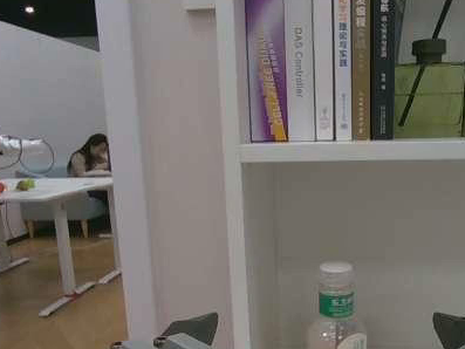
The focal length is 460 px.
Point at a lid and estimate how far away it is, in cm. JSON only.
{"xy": [336, 274], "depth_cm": 51.8}
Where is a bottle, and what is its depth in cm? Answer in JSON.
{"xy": [336, 337], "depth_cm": 51.9}
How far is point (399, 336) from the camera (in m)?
0.75
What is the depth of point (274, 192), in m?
0.72
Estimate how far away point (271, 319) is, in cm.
66.8
